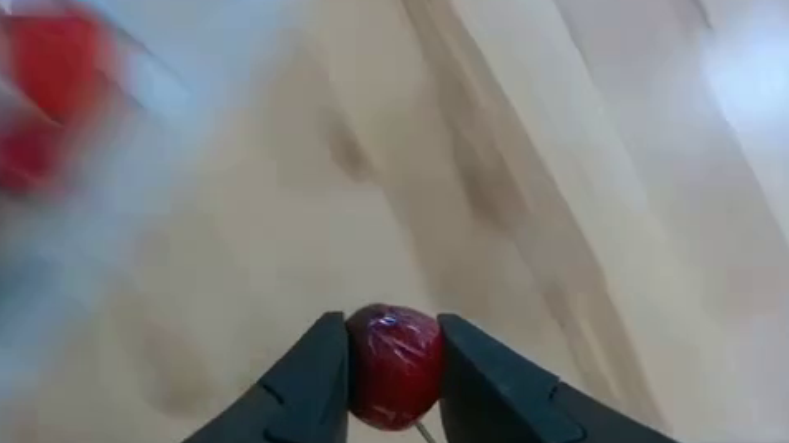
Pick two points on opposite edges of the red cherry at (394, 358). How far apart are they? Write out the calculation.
Real size: about 2.1 cm
Edges: (394, 306), (394, 428)
Size in pixels = 428 - 306 = 122 px
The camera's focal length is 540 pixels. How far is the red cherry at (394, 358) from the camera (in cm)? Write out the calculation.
Depth = focal length * real size / size in pixels = 540 * 2.1 / 122 = 9.3 cm
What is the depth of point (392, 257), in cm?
18.2
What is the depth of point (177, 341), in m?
0.16
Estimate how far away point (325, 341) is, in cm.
9.0
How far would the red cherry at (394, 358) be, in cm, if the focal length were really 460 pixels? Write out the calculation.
Depth = focal length * real size / size in pixels = 460 * 2.1 / 122 = 7.9 cm
